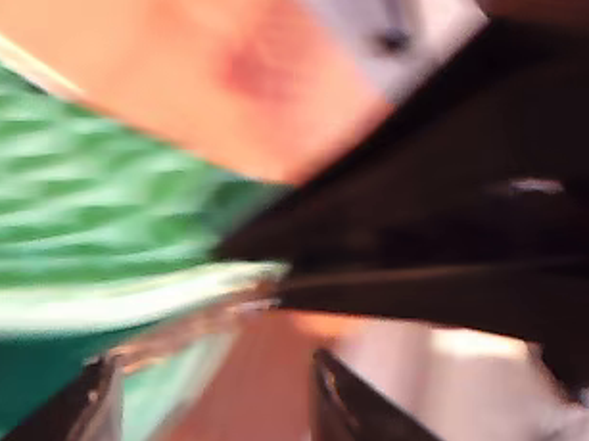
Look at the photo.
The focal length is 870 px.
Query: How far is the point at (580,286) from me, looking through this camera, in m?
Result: approximately 0.165 m
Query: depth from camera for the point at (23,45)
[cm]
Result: approximately 30.8 cm
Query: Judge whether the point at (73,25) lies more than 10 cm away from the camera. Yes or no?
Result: yes
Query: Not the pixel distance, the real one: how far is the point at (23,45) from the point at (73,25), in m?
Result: approximately 0.030 m
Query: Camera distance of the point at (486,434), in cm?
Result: approximately 46.9 cm
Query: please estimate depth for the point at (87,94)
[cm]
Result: approximately 32.6 cm
